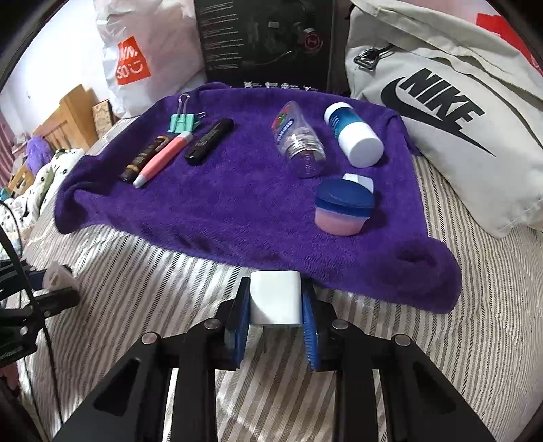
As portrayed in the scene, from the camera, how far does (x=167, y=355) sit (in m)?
0.06

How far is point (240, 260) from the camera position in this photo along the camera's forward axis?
0.12 metres

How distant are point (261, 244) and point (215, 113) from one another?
0.755 ft

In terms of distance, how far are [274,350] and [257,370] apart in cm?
1.6

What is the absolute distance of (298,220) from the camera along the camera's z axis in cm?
14.9

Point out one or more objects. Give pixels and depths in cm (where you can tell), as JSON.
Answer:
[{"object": "clear bottle", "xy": [299, 142]}, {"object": "purple towel", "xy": [238, 204], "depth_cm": 16.0}, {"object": "white-capped bottle", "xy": [353, 134], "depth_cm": 15.6}, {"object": "white plug adapter", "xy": [276, 299], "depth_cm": 9.9}]

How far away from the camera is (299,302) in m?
0.10

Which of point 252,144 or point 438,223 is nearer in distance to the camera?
point 438,223

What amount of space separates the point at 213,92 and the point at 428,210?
293mm

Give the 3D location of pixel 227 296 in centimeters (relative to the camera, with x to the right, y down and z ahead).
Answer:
(-3.1, 4.2, 12.6)

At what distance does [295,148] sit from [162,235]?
0.381ft

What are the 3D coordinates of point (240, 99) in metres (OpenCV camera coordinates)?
(-0.047, -0.171, 0.229)

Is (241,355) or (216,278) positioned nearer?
(241,355)

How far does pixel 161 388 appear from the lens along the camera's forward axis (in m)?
0.05

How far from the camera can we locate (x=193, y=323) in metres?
0.12

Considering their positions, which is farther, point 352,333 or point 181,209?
point 181,209

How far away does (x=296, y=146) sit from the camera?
0.15 meters

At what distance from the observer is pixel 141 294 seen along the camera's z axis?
4.98 inches
